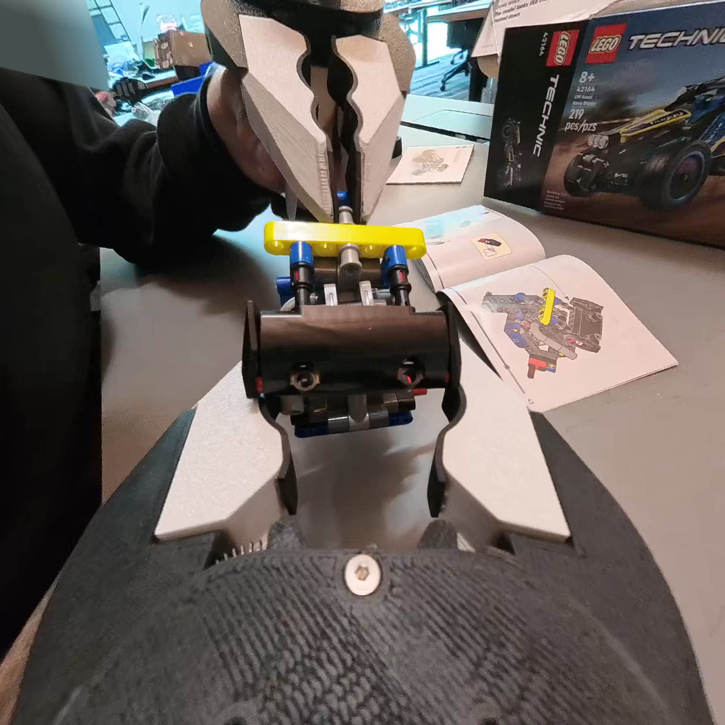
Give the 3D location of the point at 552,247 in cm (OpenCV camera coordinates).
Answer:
(17.8, -10.8, 28.6)

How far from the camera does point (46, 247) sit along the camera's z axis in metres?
0.22

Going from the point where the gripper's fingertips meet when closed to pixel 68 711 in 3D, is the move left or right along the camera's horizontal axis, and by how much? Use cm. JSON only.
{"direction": "left", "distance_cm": 3.8}

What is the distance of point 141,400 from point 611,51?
43.8 cm

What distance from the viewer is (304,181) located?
10.4 centimetres

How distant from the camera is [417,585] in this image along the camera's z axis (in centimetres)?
4.8

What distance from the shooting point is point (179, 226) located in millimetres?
307

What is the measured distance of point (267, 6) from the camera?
129 mm

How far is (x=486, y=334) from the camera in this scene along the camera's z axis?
0.708 ft

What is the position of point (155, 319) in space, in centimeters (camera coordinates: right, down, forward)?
(-20.7, -4.3, 30.5)

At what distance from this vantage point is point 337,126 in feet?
0.55

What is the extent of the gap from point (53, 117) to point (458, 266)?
1.197 ft

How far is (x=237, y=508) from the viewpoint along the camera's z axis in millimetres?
63

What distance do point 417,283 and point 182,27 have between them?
557.5cm

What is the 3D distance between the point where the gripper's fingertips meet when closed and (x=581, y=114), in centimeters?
28.5

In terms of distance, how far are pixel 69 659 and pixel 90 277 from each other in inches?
18.33

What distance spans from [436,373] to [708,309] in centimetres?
25.1

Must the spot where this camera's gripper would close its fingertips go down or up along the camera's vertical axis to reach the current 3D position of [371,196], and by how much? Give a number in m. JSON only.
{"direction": "up", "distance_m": 0.045}

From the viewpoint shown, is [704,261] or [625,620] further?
[704,261]

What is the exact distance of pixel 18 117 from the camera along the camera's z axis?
242 millimetres

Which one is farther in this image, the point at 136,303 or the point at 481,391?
the point at 136,303

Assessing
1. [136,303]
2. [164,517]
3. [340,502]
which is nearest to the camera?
[164,517]

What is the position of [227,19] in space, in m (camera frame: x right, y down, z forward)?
(-0.053, -0.134, 0.118)

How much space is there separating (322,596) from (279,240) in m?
0.10

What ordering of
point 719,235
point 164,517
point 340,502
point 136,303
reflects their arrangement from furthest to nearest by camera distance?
point 136,303 → point 719,235 → point 340,502 → point 164,517

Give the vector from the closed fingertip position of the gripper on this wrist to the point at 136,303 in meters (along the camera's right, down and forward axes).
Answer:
(-0.244, -0.050, 0.176)

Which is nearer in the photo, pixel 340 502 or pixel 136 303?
pixel 340 502
